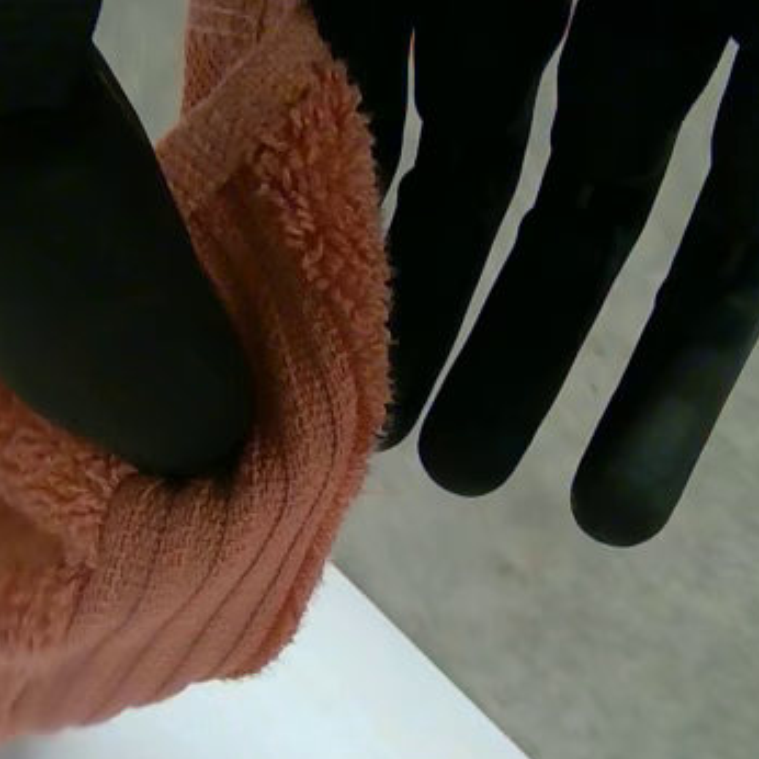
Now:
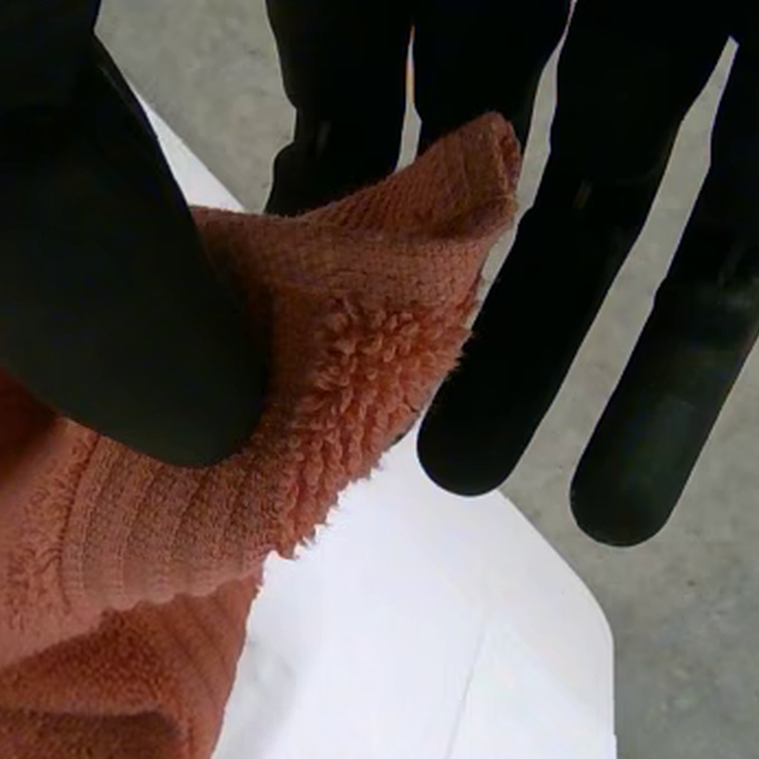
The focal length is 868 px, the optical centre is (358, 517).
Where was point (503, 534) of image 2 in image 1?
out of view
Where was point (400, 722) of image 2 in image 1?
out of view
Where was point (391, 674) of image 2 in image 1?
out of view
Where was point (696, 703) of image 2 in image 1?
out of view
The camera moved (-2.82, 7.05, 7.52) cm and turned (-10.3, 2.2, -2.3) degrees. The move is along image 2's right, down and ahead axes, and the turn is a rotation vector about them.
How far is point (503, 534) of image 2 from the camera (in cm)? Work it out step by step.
Match in image 1: out of view, so can't triangulate
Depth ≈ 64.8 cm
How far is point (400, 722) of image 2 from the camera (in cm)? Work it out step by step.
Match in image 1: out of view, so can't triangulate
Depth ≈ 39.3 cm
